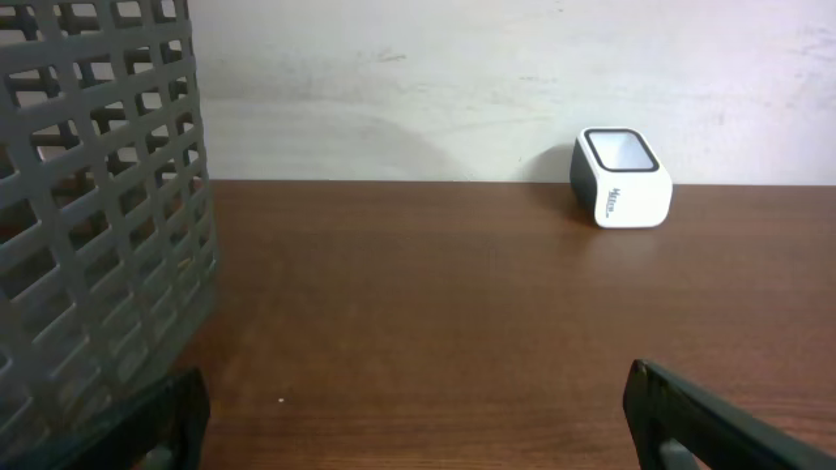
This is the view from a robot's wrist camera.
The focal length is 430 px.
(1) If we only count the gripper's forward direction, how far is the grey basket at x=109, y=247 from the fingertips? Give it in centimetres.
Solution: Roughly 13.1 centimeters ahead of the tips.
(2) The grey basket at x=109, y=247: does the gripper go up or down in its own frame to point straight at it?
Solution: Shift down.
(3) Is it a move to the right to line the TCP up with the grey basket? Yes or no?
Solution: no
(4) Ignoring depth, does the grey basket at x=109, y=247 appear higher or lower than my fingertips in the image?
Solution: In the image, the grey basket at x=109, y=247 appears higher than the fingertips.
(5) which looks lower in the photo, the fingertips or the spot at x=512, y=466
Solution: The spot at x=512, y=466 is lower in the photo.
